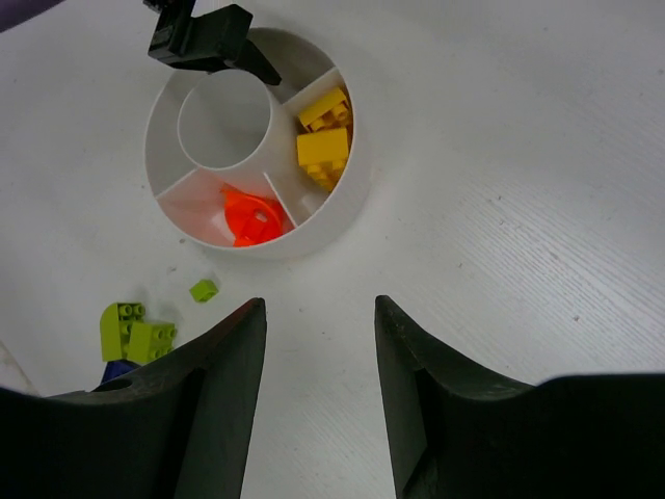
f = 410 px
Q1. Between saying the tiny green lego @ <204, 290> is on the photo's right and saying it is on the photo's left, which is the mistake, the second or the first?
A1. the first

Q2. For someone behind the camera facing the same way, is the tiny green lego @ <204, 290> on their right-hand side?
A2. no

